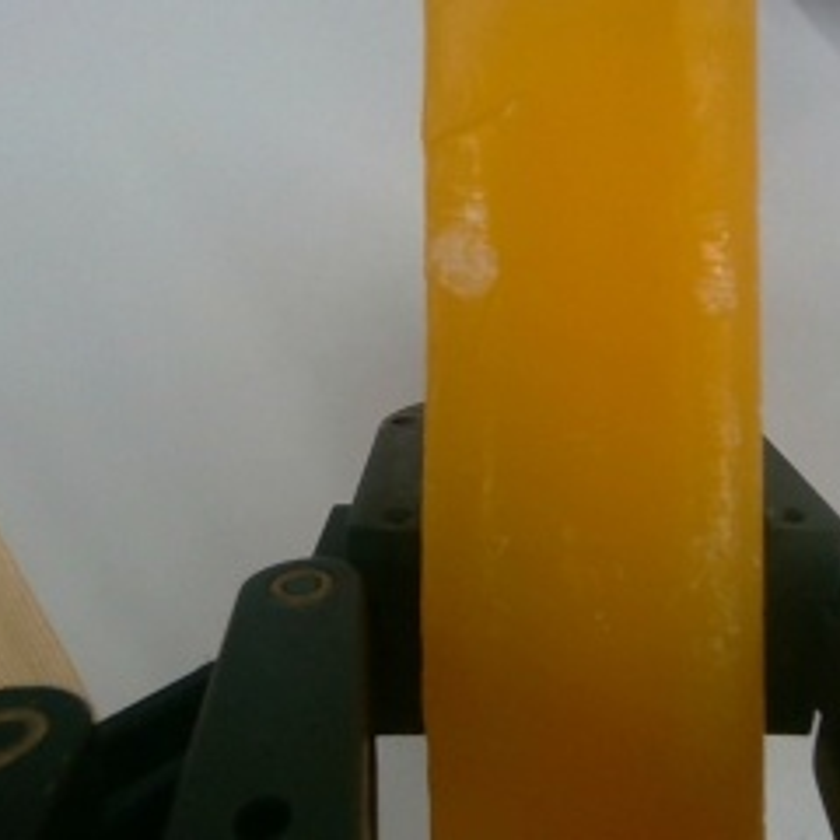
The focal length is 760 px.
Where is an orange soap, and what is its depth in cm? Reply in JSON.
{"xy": [593, 243], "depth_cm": 6.9}
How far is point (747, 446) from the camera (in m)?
0.070
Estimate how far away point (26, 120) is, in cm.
20.2
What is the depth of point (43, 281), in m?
0.196
